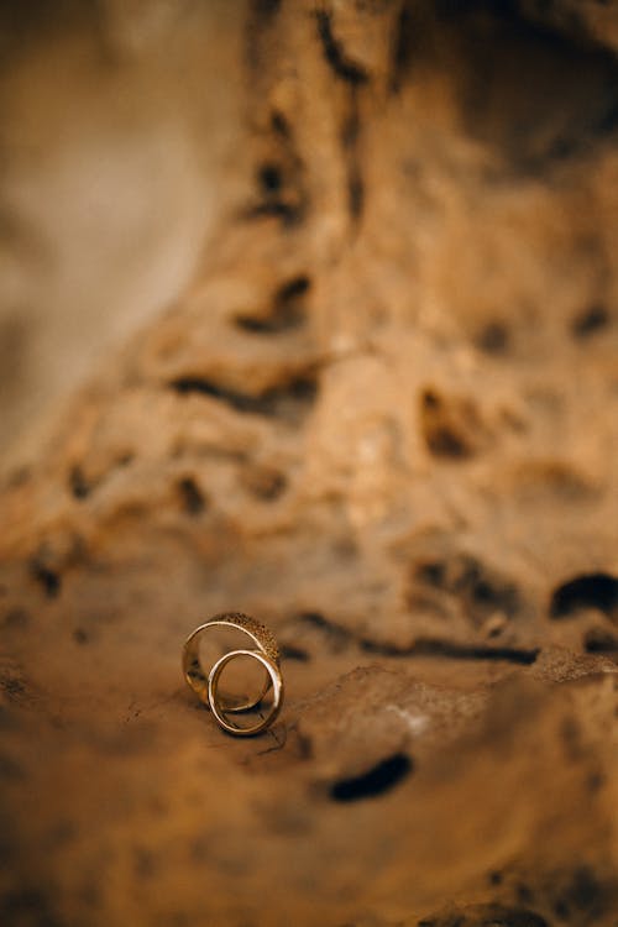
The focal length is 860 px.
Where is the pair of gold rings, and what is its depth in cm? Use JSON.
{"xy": [218, 668], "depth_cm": 19.0}
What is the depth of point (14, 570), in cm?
24.3
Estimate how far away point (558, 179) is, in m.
0.252
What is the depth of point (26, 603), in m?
0.233
